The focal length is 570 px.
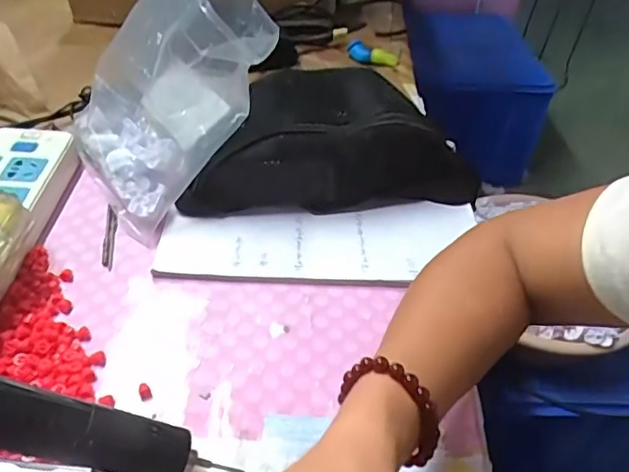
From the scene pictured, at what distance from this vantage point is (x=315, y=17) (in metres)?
0.966

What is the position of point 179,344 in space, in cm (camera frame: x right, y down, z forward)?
(-10.6, 8.5, 44.4)

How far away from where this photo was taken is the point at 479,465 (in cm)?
37.7

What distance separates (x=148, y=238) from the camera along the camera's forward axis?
1.748 ft

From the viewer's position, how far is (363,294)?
0.486m

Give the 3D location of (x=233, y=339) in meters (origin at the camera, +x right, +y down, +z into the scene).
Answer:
(-0.065, 0.083, 0.454)

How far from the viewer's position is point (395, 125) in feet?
1.796

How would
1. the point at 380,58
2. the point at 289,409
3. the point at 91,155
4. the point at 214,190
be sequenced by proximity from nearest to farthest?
the point at 289,409 < the point at 214,190 < the point at 91,155 < the point at 380,58

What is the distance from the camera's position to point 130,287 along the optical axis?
488 mm

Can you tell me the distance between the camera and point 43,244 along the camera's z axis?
20.60 inches

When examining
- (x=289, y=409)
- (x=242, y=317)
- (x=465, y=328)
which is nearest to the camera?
(x=465, y=328)

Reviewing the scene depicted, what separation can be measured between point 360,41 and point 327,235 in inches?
19.48

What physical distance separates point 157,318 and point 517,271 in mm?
282

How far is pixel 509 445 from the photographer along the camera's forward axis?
0.937m

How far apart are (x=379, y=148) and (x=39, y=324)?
332 mm

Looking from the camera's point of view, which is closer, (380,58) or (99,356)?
(99,356)

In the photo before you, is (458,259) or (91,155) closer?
(458,259)

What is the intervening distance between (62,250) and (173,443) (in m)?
0.259

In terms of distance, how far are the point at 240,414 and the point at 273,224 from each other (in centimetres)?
19.9

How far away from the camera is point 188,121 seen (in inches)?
24.34

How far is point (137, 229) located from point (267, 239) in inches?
4.91

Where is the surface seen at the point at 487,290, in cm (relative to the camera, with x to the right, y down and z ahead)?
(10.1, 3.2, 33.0)

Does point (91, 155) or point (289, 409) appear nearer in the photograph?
point (289, 409)
